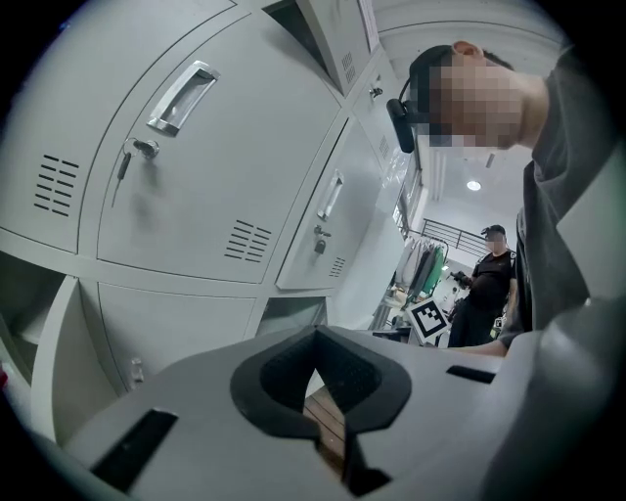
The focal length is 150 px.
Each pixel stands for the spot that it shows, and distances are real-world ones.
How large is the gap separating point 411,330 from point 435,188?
20.356 feet

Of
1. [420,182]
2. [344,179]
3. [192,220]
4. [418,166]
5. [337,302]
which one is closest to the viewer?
[192,220]

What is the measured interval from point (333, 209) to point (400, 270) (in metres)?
1.801

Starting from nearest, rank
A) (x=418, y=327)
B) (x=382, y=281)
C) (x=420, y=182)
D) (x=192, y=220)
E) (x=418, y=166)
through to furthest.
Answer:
(x=192, y=220) < (x=418, y=327) < (x=382, y=281) < (x=418, y=166) < (x=420, y=182)

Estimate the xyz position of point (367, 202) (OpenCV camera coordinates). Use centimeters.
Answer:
(17.9, -15.8, 44.7)

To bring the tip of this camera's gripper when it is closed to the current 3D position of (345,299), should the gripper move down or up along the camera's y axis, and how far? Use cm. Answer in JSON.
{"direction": "down", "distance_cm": 13.0}

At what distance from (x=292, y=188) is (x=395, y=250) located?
2.221 feet

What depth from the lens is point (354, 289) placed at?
1.752 ft

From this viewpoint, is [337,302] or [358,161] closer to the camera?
[358,161]

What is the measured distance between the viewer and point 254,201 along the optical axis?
0.214 m

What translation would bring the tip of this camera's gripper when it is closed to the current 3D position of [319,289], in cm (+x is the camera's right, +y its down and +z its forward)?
(1.4, 5.8, 31.1)

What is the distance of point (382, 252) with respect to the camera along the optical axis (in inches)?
23.50

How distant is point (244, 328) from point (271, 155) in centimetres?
33.3

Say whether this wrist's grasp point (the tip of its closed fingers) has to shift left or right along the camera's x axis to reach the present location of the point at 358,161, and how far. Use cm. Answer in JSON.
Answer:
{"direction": "right", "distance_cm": 11.6}

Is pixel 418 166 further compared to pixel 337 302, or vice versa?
pixel 418 166

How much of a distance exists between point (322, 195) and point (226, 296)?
0.861 feet

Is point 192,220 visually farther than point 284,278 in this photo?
No

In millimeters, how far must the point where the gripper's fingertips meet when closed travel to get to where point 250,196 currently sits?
194

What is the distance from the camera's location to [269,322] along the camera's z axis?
0.535 meters

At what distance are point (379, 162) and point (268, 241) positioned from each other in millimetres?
446

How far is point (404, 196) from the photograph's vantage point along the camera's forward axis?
2.901 metres

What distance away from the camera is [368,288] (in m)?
0.627

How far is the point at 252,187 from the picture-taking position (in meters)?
0.203

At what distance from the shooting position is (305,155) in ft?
0.797

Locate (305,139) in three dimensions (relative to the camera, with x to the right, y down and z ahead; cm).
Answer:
(-1.1, -20.1, 22.9)

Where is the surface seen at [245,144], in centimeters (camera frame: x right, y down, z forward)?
(-9.3, -14.9, 17.0)

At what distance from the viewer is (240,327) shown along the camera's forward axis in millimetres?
270
